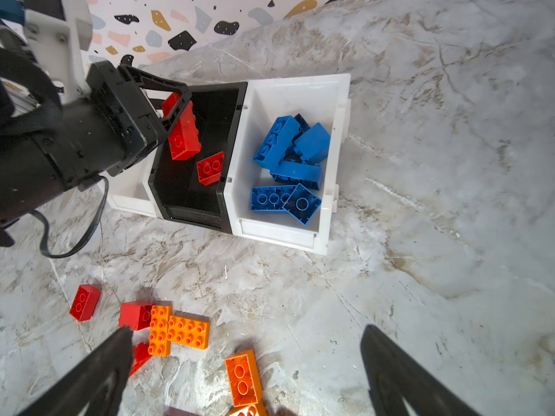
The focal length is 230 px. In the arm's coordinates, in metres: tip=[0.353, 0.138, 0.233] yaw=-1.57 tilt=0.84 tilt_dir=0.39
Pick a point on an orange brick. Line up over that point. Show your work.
Orange brick: pixel (241, 364)
Going straight down, the gripper lands at: (315, 300)
Gap right in the image ~ -0.090 m
Gap up in the image ~ -0.069 m
Image right, in the arm's axes = (cos(yaw), sin(yaw)) = (cos(-1.57), sin(-1.57)) = (0.001, -1.000)
Image up, in the arm's axes = (-sin(yaw), cos(yaw)) = (1.000, 0.001)
Move = gap right * image right + gap up * image up = -0.090 * (0.001, -1.000) + (-0.069) * (1.000, 0.001) = (-0.069, 0.090) m
Target = tip + move = (0.353, 0.138) + (-0.069, 0.090) = (0.284, 0.228) m
Distance to move = sqrt((-0.069)**2 + 0.090**2) = 0.113 m
Lined up before moving (within 0.02 m)? 0.113 >= 0.02, so no
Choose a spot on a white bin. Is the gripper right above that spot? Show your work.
White bin: pixel (311, 96)
Going straight down, the gripper lands at: (315, 300)
Gap right in the image ~ 0.024 m
Gap up in the image ~ 0.219 m
Image right, in the arm's axes = (cos(yaw), sin(yaw)) = (cos(-1.57), sin(-1.57)) = (0.001, -1.000)
Image up, in the arm's axes = (-sin(yaw), cos(yaw)) = (1.000, 0.001)
Move = gap right * image right + gap up * image up = 0.024 * (0.001, -1.000) + 0.219 * (1.000, 0.001) = (0.219, -0.024) m
Target = tip + move = (0.353, 0.138) + (0.219, -0.024) = (0.572, 0.114) m
Distance to move = sqrt(0.219**2 + (-0.024)**2) = 0.220 m
Lined up (within 0.02 m)? 0.220 >= 0.02, so no
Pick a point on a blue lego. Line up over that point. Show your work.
Blue lego: pixel (301, 205)
Going straight down, the gripper lands at: (315, 300)
Gap right in the image ~ 0.002 m
Gap up in the image ~ 0.095 m
Image right, in the arm's axes = (cos(yaw), sin(yaw)) = (cos(-1.57), sin(-1.57)) = (0.001, -1.000)
Image up, in the arm's axes = (-sin(yaw), cos(yaw)) = (1.000, 0.001)
Move = gap right * image right + gap up * image up = 0.002 * (0.001, -1.000) + 0.095 * (1.000, 0.001) = (0.095, -0.002) m
Target = tip + move = (0.353, 0.138) + (0.095, -0.002) = (0.448, 0.136) m
Distance to move = sqrt(0.095**2 + (-0.002)**2) = 0.095 m
Lined up before moving (within 0.02 m)? 0.095 >= 0.02, so no
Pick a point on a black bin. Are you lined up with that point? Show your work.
Black bin: pixel (214, 113)
Going straight down, the gripper lands at: (315, 300)
Gap right in the image ~ -0.127 m
Gap up in the image ~ 0.261 m
Image right, in the arm's axes = (cos(yaw), sin(yaw)) = (cos(-1.57), sin(-1.57)) = (0.001, -1.000)
Image up, in the arm's axes = (-sin(yaw), cos(yaw)) = (1.000, 0.001)
Move = gap right * image right + gap up * image up = -0.127 * (0.001, -1.000) + 0.261 * (1.000, 0.001) = (0.261, 0.127) m
Target = tip + move = (0.353, 0.138) + (0.261, 0.127) = (0.614, 0.265) m
Distance to move = sqrt(0.261**2 + 0.127**2) = 0.290 m
Lined up (within 0.02 m)? 0.290 >= 0.02, so no
